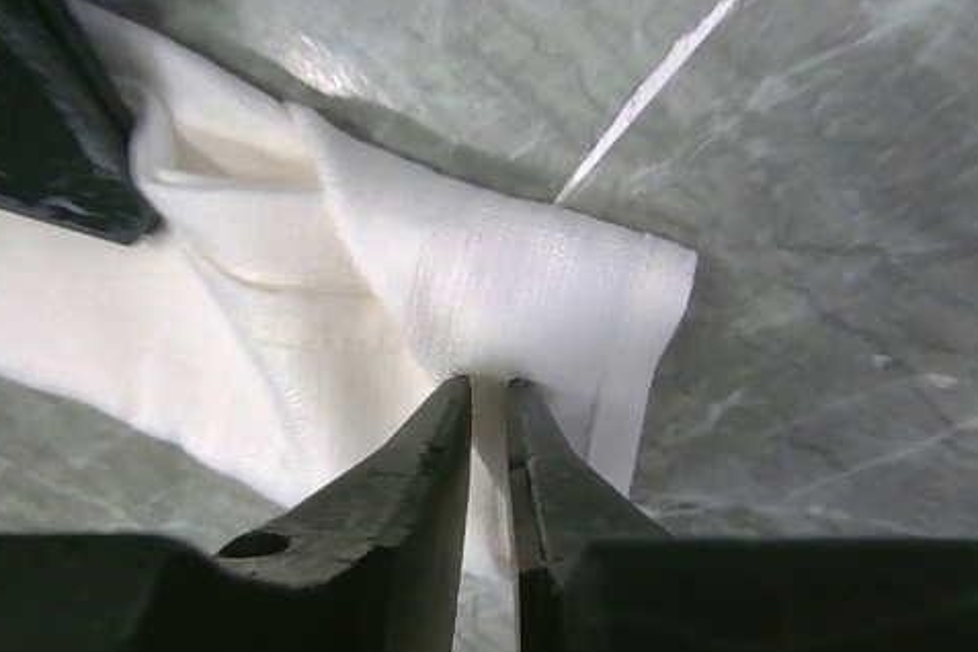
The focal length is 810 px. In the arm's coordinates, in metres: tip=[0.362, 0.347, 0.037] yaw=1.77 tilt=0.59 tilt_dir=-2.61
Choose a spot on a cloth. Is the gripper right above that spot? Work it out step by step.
Cloth: at (318, 279)
Where the gripper would land: (500, 375)
Error right in the image ≈ -0.040 m
Error up in the image ≈ 0.015 m
Image right, in the arm's axes = (cos(yaw), sin(yaw)) = (cos(1.77), sin(1.77)) = (-0.198, 0.980)
Image up, in the arm's axes = (-sin(yaw), cos(yaw)) = (-0.980, -0.198)
Move = error right × image right + error up × image up = -0.040 × (-0.198, 0.980) + 0.015 × (-0.980, -0.198) = (-0.007, -0.042) m
Target = tip + move = (0.362, 0.347) + (-0.007, -0.042) = (0.355, 0.305) m
Distance to move = √((-0.007)² + (-0.042)²) = 0.043 m
Lined up (within 0.02 m)? 0.043 ≥ 0.02, so no
